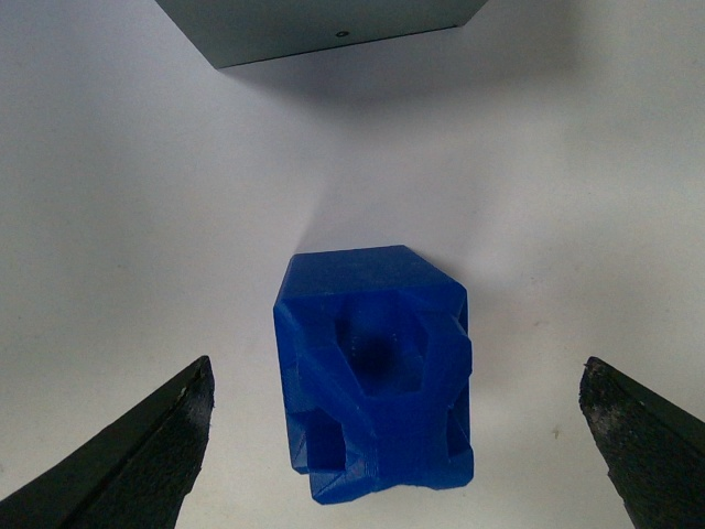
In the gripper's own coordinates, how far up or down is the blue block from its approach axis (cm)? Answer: up: 0.9
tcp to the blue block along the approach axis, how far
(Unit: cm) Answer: 0.6
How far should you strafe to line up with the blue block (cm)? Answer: left: 0.4
